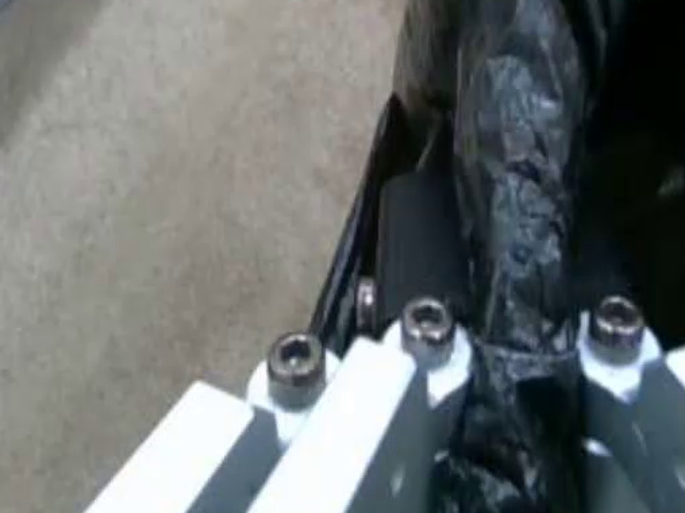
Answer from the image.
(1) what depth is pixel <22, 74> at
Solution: That's 56.3 cm.
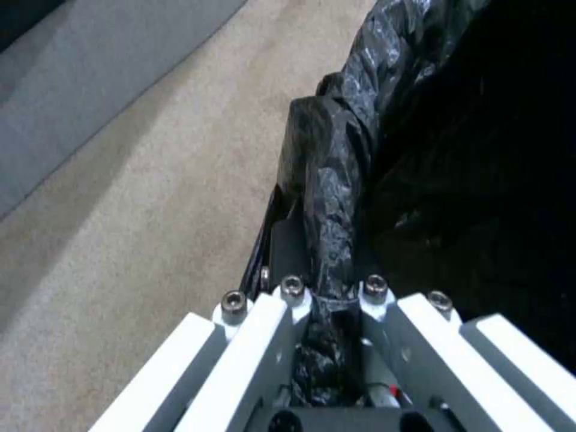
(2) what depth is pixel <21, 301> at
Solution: That's 41.6 cm.
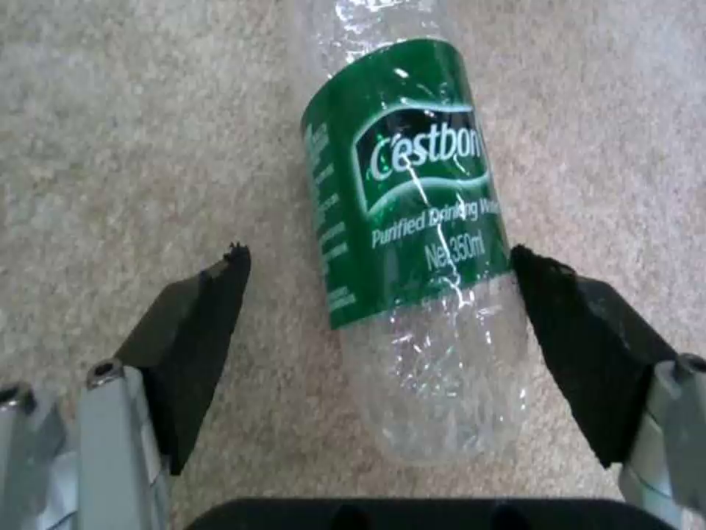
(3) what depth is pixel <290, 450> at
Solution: That's 12.6 cm.
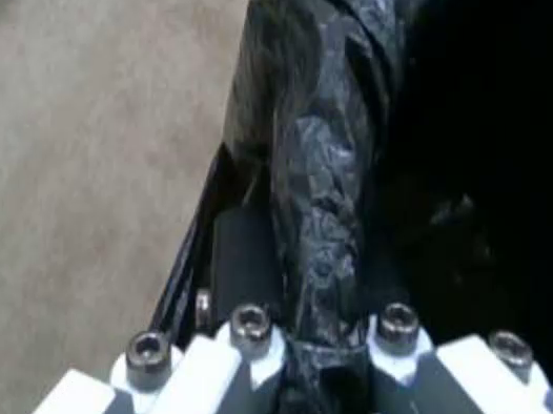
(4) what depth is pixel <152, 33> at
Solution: That's 62.3 cm.
